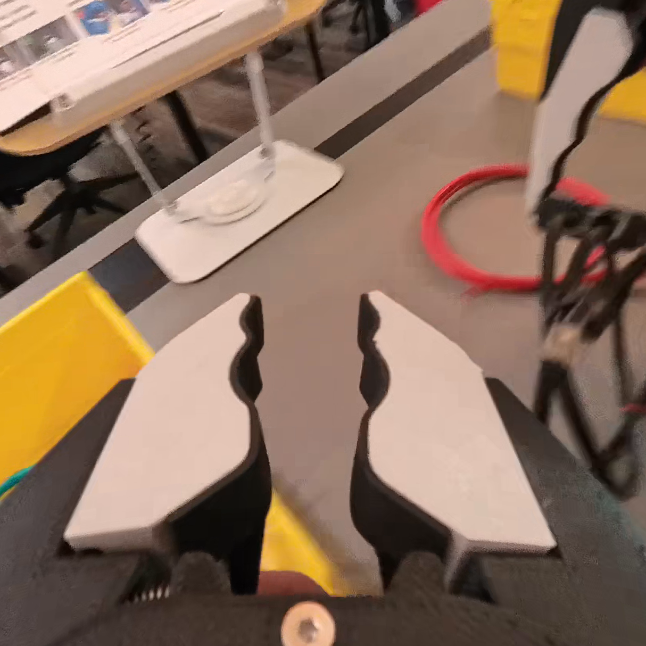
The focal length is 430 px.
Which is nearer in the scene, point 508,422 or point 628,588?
point 628,588

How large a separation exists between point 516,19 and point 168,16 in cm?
33.5

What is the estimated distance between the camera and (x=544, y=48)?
0.441 metres

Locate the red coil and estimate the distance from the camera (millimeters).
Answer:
(453,205), 412 millimeters

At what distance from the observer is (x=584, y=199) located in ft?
1.190

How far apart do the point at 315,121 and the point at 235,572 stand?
548 mm

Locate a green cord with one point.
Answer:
(4,490)

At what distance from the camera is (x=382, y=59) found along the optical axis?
66.0cm

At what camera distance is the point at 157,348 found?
15.47 inches

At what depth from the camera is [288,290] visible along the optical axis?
39.7cm

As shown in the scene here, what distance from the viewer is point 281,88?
2579 mm

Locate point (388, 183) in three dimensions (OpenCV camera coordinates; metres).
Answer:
(0.068, -0.146, 0.460)

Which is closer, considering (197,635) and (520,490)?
(197,635)

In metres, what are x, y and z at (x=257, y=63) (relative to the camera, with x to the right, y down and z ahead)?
(-0.063, -0.245, 0.411)

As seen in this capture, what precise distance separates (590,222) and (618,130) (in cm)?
25.8

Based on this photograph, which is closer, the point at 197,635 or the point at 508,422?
the point at 197,635

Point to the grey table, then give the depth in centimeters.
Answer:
(380,177), 46.9 centimeters

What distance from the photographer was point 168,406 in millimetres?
83

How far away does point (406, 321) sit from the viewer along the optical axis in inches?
4.37

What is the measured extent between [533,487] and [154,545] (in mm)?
59
